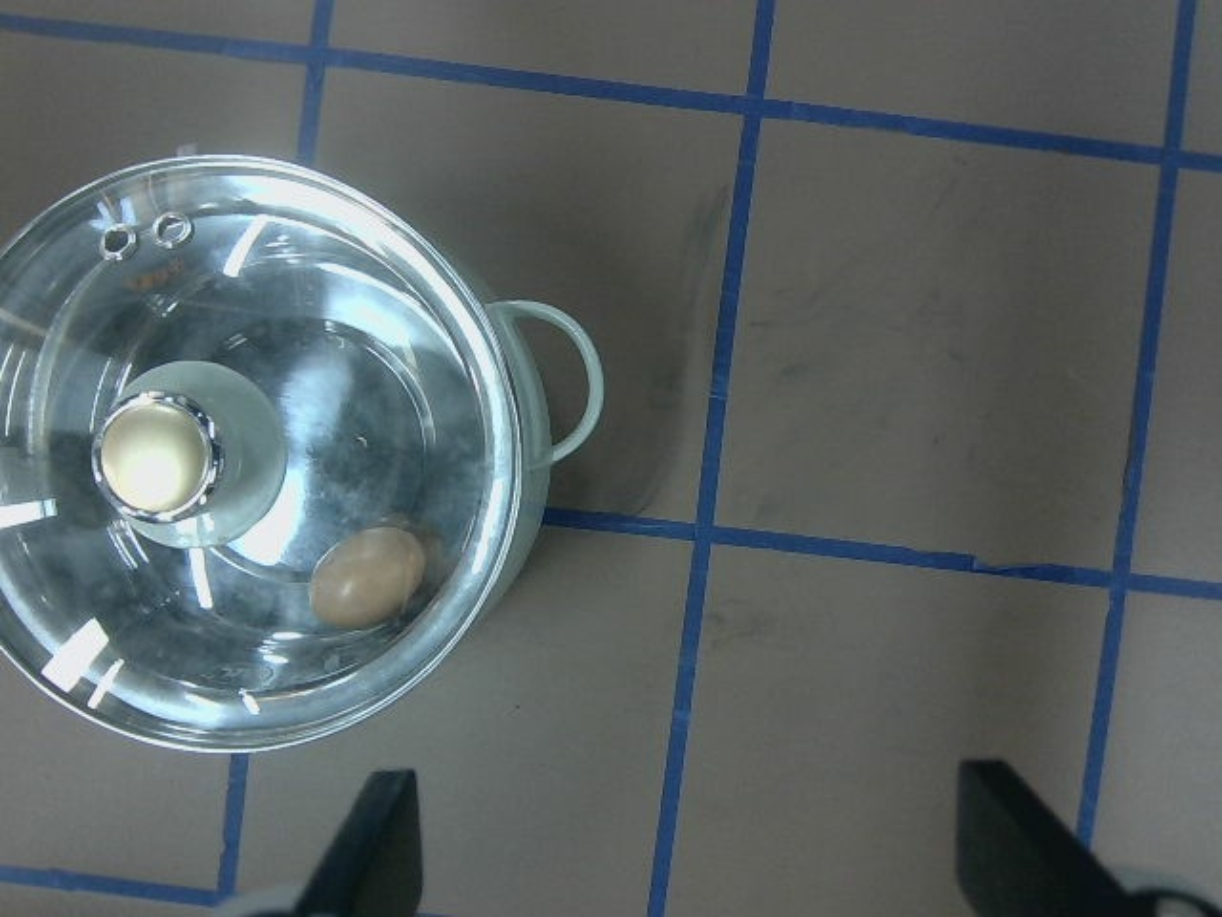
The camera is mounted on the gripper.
### Measure the width of the egg at (x=367, y=577) from the image. In centimetres, please. Digits only.
6

### Between the lid at (x=260, y=459) and the egg at (x=367, y=577), what's the distance (centimetres)? Digits only.
10

### which one closer to camera, the lid at (x=260, y=459) or the egg at (x=367, y=577)?
lid

